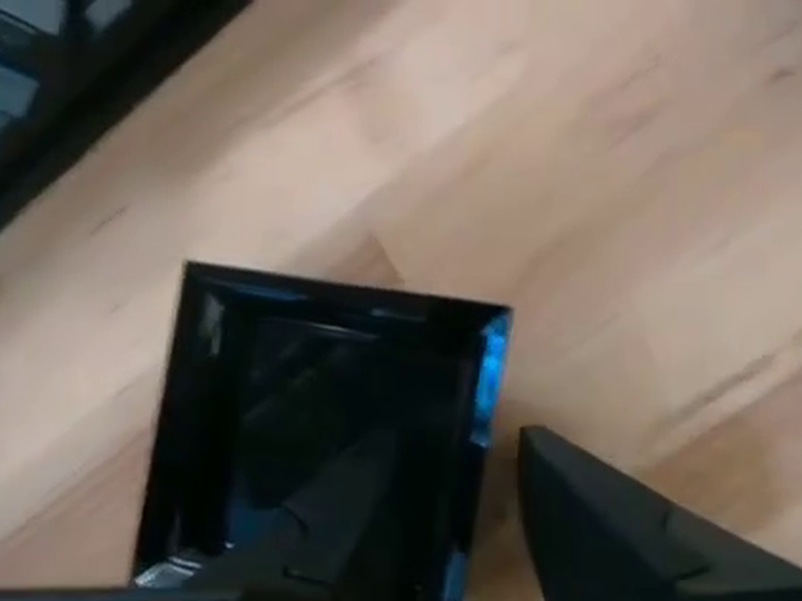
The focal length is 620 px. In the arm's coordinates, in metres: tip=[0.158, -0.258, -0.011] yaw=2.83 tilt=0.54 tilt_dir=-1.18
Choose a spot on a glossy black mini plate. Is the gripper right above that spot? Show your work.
Glossy black mini plate: at (316, 363)
Going straight down, the gripper lands at: (467, 449)
Gap right in the image ≈ -0.028 m
Gap up in the image ≈ 0.015 m
Image right, in the arm's axes = (cos(yaw), sin(yaw)) = (cos(2.83), sin(2.83)) = (-0.952, 0.307)
Image up, in the arm's axes = (-sin(yaw), cos(yaw)) = (-0.307, -0.952)
Move = gap right × image right + gap up × image up = -0.028 × (-0.952, 0.307) + 0.015 × (-0.307, -0.952) = (0.022, -0.023) m
Target = tip + move = (0.158, -0.258) + (0.022, -0.023) = (0.180, -0.281) m
Distance to move = √(0.022² + (-0.023)²) = 0.032 m
Lined up (within 0.02 m)? 0.032 ≥ 0.02, so no
